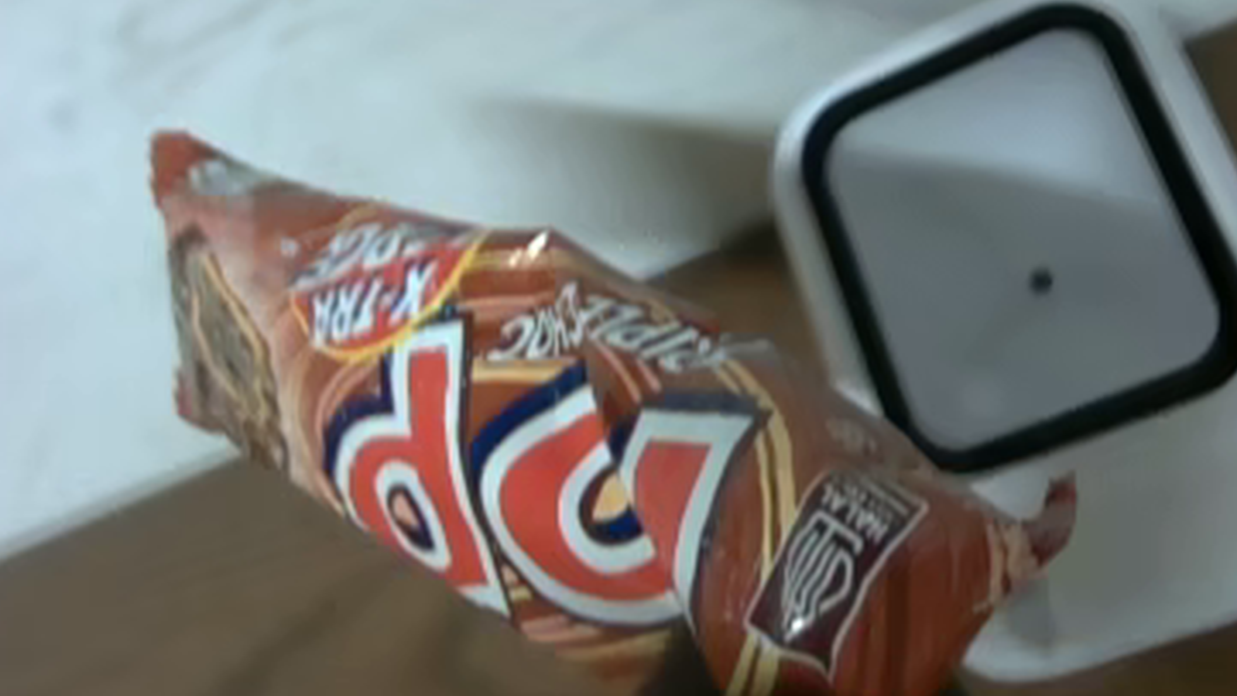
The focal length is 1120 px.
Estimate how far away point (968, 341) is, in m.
0.213
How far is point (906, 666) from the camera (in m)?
0.070
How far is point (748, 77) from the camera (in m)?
0.303
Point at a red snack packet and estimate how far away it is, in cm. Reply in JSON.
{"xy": [632, 481], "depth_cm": 8.3}
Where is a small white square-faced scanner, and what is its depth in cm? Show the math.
Position in the image: (1043, 279)
Edge pixels: (926, 31), (1203, 627)
Span in the image = sqrt((1203 - 926)^2 + (627 - 31)^2) = 657 px
Physical span: about 13.5 cm
Distance = focal length * physical span / span in the image = 1120 * 13.5 / 657 = 23.0 cm
